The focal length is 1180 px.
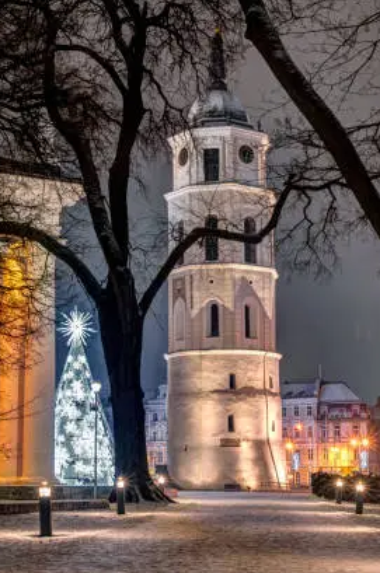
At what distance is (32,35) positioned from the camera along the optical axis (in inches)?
472

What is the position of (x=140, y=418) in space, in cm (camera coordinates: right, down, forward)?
(-128, 344, 3088)

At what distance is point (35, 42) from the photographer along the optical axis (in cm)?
1246

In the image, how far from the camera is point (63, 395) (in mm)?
48665

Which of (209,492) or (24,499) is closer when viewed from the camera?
(24,499)

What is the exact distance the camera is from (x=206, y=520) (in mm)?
25292

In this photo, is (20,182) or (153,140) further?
(153,140)

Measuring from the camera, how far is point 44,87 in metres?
12.6

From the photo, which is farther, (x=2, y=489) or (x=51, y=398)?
(x=51, y=398)

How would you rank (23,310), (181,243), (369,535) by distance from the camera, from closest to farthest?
(23,310)
(369,535)
(181,243)

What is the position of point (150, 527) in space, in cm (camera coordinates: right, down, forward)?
(-72, 441, 2164)

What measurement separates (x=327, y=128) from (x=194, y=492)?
215ft

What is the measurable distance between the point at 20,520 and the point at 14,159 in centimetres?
1248

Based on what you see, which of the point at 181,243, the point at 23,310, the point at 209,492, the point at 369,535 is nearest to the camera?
the point at 23,310

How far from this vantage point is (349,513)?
30.7m

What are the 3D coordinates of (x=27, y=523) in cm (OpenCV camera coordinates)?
(-324, 471, 2352)

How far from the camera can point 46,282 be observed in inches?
541

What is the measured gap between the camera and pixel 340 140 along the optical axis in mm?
13270

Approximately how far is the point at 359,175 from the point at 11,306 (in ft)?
13.5

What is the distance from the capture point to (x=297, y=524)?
24.2 meters

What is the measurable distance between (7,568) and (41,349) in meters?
24.0

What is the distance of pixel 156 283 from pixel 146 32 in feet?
23.0

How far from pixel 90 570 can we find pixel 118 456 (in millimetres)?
17661
